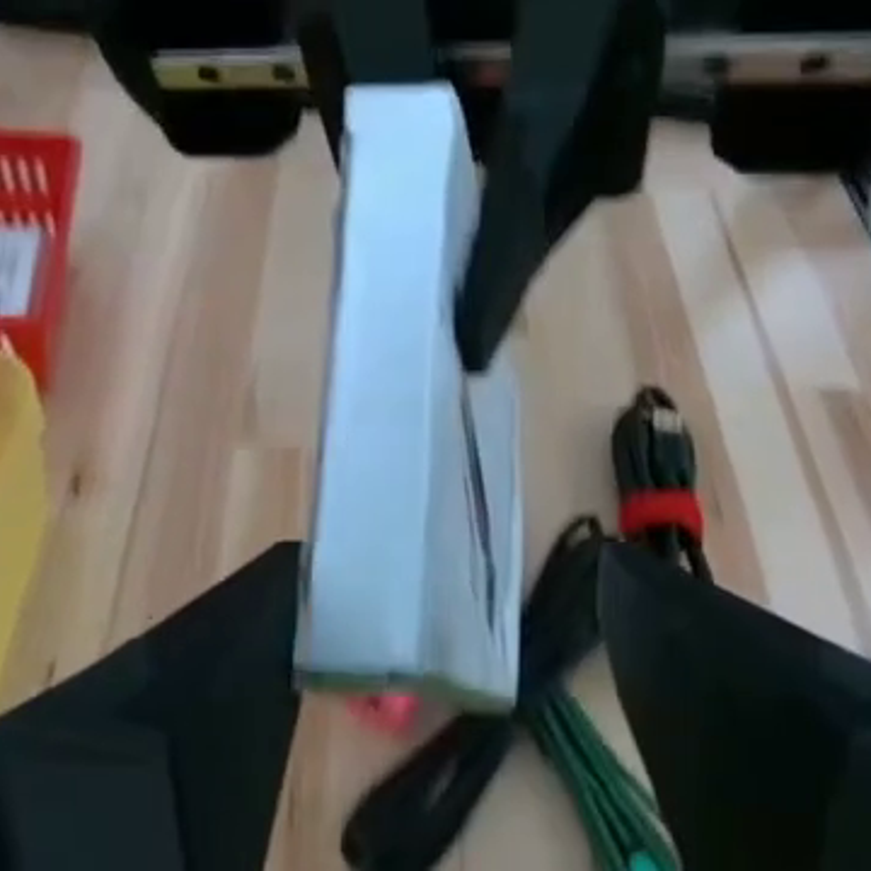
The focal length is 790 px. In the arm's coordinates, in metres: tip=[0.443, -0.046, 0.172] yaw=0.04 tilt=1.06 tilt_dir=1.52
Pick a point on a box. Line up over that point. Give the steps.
Box: at (397, 436)
Where the gripper would land: (335, 864)
Error right in the picture: about -0.012 m, after correcting for the viewing angle (in raw pixels, the point is right of the landing spot)
Error up in the picture: about 0.008 m
Picture right, in the arm's axes = (cos(yaw), sin(yaw)) = (cos(0.04), sin(0.04)) = (0.999, 0.040)
Picture up, in the arm's axes = (-sin(yaw), cos(yaw)) = (-0.040, 0.999)
Move = error right * picture right + error up * picture up = -0.012 * (0.999, 0.040) + 0.008 * (-0.040, 0.999) = (-0.012, 0.008) m
Target = tip + move = (0.443, -0.046) + (-0.012, 0.008) = (0.431, -0.038) m
Length of the move = sqrt((-0.012)^2 + 0.008^2) = 0.014 m
Lined up already (within 0.02 m)? 0.014 < 0.02, so yes
